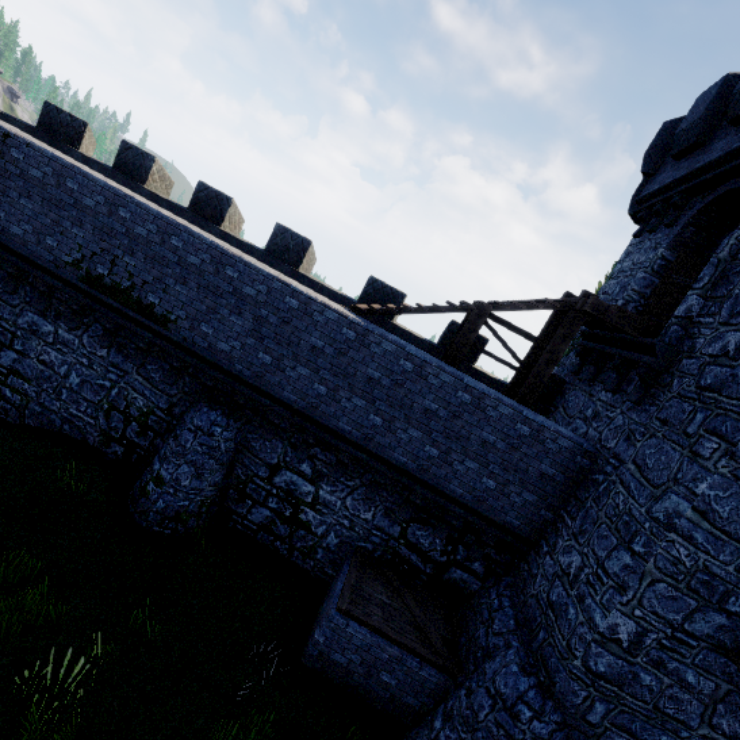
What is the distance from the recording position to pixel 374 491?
10889 millimetres

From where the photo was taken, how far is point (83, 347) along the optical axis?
11.6 m

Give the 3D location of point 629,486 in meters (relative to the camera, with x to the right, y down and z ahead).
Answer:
(4.87, 2.18, 8.08)

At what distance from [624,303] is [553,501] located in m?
6.15

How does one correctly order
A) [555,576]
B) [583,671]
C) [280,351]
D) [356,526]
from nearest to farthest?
[583,671] < [555,576] < [280,351] < [356,526]

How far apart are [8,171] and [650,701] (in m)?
17.3

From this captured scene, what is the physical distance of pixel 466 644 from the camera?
9.54 m

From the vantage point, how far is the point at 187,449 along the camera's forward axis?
416 inches

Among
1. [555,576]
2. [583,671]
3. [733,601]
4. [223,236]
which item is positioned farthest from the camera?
[223,236]

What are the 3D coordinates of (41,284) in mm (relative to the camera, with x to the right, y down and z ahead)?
(-8403, -2181, 11128)

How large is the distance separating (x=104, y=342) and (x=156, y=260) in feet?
9.03

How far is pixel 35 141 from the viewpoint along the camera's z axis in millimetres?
10861

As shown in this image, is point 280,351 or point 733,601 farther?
point 280,351

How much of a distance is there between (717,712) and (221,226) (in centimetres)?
1658

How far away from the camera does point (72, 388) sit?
38.9ft

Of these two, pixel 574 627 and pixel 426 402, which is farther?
pixel 426 402

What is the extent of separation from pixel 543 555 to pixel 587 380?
4.85 meters

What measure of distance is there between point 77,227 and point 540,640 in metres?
13.7

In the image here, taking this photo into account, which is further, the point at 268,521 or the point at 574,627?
the point at 268,521

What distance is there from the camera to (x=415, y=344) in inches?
544

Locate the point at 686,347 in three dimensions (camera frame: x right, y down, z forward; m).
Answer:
(6.37, -0.46, 8.65)

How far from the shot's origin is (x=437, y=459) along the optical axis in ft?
33.4

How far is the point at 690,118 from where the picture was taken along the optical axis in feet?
40.3
